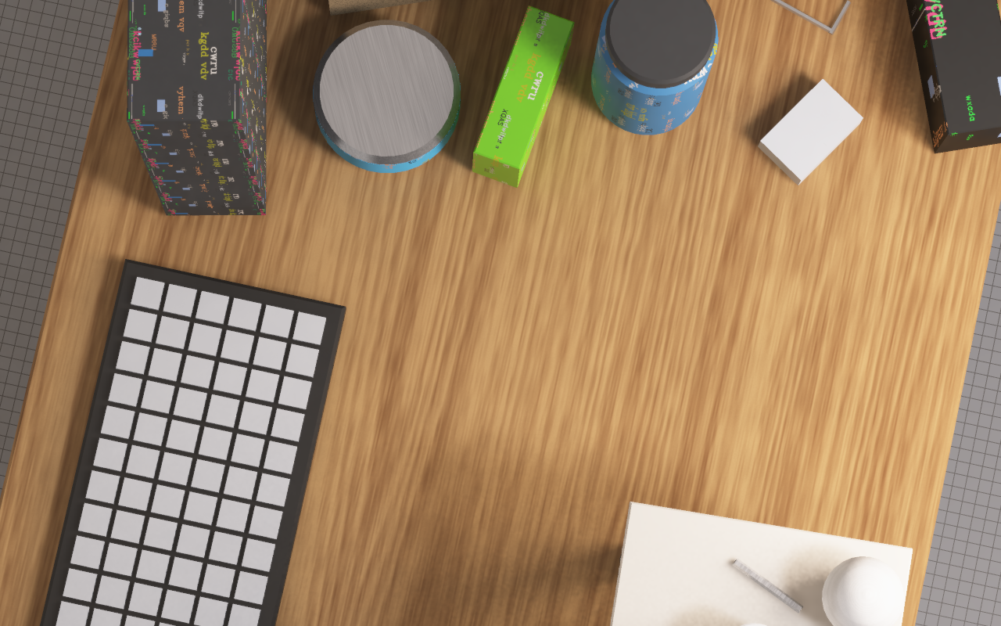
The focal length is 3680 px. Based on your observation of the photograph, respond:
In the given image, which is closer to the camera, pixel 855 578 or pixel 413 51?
pixel 855 578

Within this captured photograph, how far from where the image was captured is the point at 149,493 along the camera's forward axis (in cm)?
209.3

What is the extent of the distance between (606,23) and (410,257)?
0.662 ft

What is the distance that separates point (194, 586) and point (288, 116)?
0.919 feet

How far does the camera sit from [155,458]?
2096mm

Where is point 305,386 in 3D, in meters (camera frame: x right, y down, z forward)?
(-0.112, 0.042, 2.104)

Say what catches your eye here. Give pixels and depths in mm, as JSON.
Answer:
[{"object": "jar", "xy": [653, 62], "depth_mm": 2011}, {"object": "ball", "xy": [862, 593], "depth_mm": 1910}]

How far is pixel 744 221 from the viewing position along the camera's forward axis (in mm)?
2140

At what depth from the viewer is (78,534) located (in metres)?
2.092

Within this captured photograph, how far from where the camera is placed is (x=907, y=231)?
214.0 centimetres

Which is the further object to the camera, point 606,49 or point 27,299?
point 27,299

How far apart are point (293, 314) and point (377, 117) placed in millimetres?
123

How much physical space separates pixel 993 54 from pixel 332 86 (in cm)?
37.8

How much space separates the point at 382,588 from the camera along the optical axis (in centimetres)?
210.5

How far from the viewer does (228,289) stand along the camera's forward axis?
6.936ft

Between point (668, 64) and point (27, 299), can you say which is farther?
point (27, 299)

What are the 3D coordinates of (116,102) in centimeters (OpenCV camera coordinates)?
(-22.4, -12.2, 214.3)

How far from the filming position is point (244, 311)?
2.109m
